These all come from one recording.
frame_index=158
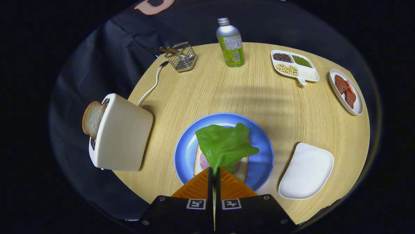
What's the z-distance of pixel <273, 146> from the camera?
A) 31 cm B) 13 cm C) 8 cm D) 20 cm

D

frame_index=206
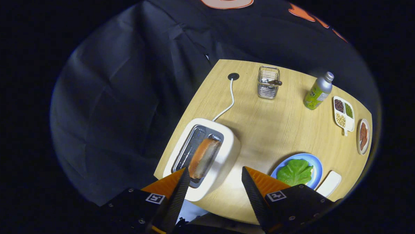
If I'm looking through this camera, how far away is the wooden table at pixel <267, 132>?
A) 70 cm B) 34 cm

B

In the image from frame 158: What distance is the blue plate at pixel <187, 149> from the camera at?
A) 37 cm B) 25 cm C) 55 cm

B

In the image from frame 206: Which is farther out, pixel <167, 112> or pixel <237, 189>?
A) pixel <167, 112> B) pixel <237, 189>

A

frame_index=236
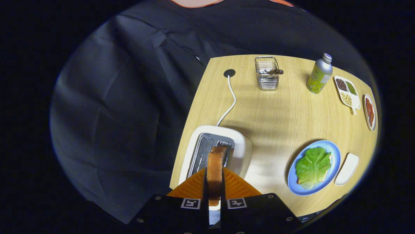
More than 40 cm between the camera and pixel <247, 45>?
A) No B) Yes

B

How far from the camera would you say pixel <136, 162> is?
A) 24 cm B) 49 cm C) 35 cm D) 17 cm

B

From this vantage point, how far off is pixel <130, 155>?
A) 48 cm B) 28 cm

A

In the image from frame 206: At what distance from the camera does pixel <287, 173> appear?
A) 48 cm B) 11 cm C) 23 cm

C

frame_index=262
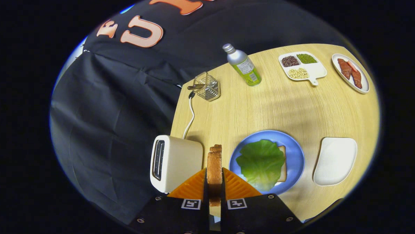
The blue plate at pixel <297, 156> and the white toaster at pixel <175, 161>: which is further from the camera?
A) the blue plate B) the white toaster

B

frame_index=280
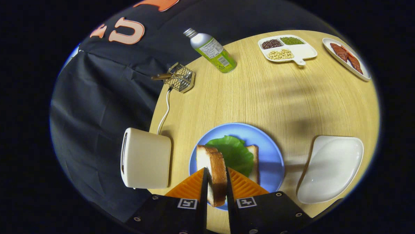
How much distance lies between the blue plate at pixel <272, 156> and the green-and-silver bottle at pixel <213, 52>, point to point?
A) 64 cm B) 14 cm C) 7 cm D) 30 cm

D

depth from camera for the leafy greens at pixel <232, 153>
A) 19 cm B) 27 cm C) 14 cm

A

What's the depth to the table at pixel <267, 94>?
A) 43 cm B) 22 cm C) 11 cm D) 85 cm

B

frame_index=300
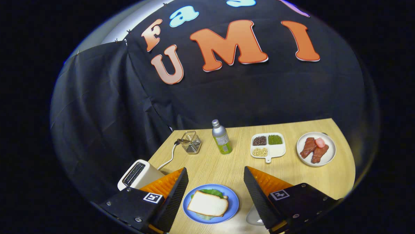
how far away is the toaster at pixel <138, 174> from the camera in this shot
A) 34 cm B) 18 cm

A

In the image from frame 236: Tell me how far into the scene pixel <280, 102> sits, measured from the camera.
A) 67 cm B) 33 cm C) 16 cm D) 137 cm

B

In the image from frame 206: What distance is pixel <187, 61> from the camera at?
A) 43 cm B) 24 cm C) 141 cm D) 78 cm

D

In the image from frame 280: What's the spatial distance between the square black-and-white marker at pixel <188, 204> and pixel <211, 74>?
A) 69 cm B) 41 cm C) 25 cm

B

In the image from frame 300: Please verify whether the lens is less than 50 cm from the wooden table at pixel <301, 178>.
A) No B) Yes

B

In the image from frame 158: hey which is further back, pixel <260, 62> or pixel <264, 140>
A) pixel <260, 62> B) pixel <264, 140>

A

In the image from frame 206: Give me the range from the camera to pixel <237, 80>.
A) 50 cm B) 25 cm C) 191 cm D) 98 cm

A

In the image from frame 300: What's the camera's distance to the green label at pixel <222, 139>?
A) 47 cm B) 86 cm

A

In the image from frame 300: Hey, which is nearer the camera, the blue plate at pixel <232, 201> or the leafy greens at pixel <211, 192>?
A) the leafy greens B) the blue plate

B

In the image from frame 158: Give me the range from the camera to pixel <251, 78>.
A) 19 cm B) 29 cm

B

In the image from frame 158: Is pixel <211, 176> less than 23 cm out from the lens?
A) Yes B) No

A

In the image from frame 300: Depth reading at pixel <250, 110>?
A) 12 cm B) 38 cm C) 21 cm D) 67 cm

D

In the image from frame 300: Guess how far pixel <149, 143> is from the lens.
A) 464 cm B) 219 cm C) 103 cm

C

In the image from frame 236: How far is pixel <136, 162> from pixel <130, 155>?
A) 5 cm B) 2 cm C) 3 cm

A

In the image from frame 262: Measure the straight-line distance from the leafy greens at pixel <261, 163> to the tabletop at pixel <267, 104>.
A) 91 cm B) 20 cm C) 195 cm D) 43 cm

B

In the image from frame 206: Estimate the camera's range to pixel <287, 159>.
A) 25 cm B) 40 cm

A

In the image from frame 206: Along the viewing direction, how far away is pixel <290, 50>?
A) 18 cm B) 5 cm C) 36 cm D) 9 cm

C

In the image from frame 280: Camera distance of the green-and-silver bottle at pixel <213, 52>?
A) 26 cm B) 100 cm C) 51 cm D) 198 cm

A

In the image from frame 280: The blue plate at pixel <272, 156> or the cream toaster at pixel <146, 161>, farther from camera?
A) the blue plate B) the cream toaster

B

